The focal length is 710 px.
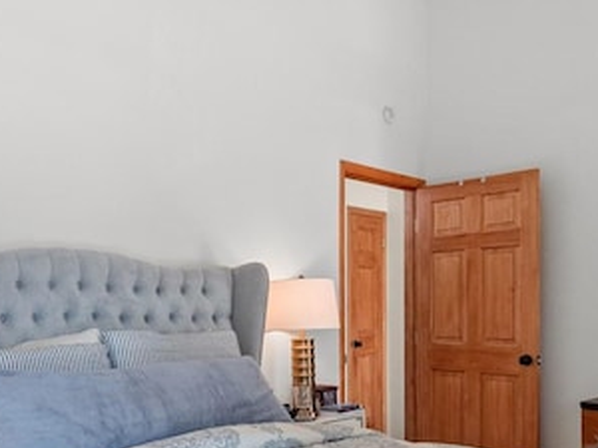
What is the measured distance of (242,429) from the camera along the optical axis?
80.8 inches

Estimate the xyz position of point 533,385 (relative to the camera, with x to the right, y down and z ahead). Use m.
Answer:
(1.34, 0.94, 4.19)

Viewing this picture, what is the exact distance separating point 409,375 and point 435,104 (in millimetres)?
1856

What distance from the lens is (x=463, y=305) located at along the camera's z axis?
4.60 meters

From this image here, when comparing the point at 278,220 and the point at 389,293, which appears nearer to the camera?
the point at 278,220

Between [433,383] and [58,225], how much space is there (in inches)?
113

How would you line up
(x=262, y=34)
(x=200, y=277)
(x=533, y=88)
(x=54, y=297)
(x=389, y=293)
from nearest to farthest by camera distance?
(x=54, y=297)
(x=200, y=277)
(x=262, y=34)
(x=533, y=88)
(x=389, y=293)

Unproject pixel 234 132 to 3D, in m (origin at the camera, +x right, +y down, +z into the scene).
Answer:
(-0.34, -0.46, 3.62)

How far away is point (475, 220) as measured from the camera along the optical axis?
458 cm

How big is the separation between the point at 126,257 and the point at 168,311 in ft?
0.98

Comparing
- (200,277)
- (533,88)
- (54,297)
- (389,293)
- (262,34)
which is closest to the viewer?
(54,297)

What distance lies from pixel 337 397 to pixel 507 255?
139cm

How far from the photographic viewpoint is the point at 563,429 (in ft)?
14.0

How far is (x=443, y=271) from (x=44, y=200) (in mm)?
2806

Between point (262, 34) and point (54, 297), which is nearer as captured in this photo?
point (54, 297)

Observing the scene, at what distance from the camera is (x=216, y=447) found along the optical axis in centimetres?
189

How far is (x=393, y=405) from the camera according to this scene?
5.03m

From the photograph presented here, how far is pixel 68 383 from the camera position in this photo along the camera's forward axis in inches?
79.3

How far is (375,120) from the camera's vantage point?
4.58 metres

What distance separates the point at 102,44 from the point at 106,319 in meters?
1.18

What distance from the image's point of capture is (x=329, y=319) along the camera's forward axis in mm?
3490

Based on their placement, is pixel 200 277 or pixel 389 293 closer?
pixel 200 277

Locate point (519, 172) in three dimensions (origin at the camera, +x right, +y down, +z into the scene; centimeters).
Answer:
(129, -29, 441)
